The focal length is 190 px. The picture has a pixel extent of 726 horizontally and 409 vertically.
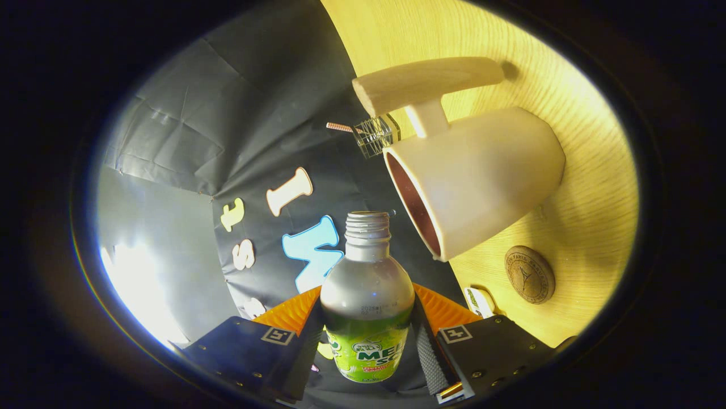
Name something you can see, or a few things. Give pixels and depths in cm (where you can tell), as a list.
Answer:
- wooden table (590,187)
- white cup (482,176): 6.6 cm
- silver bottle (367,295): 9.3 cm
- round wooden coaster (529,274)
- small wire basket (374,135)

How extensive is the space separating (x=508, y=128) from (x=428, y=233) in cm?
9.0

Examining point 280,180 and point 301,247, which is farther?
point 280,180

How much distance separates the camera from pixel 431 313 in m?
0.09

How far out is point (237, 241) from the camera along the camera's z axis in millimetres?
897

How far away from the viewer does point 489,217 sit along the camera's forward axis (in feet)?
0.22

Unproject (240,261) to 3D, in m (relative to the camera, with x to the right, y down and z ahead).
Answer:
(-0.749, 0.334, 0.865)

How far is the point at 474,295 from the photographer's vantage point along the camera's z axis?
313 millimetres

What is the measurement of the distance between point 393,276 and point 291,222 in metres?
0.77

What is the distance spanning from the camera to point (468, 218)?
67 millimetres

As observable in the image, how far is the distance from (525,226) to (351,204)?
2.048 feet

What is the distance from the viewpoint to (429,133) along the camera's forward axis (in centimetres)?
7.5

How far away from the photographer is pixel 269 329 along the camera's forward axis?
0.208ft

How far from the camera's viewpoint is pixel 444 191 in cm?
6.7

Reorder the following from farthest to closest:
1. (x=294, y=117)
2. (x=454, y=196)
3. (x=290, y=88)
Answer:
(x=294, y=117) → (x=290, y=88) → (x=454, y=196)

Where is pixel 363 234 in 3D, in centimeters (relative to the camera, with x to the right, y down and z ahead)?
(-0.2, 1.5, 10.4)

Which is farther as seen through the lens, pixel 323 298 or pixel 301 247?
pixel 301 247

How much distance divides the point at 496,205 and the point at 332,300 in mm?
104
